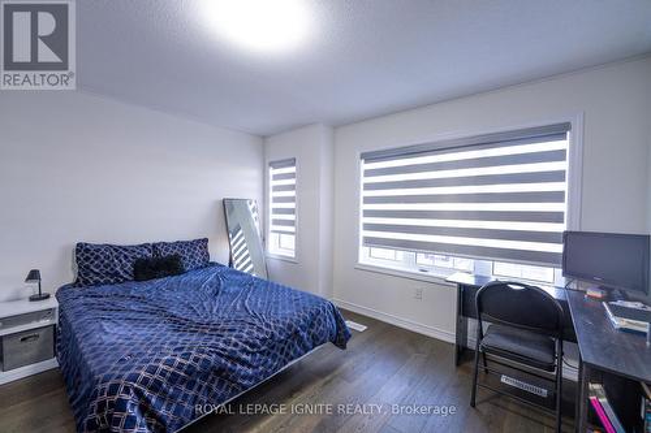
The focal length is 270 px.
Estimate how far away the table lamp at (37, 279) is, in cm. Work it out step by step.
Endpoints: (33, 269), (40, 300)
Actual size: about 27.8 cm
Size in the image = sqrt((40 - 33)^2 + (300 - 269)^2) = 32 px
Depth = focal length * actual size / size in the image = 270 * 27.8 / 32 = 234.6 cm
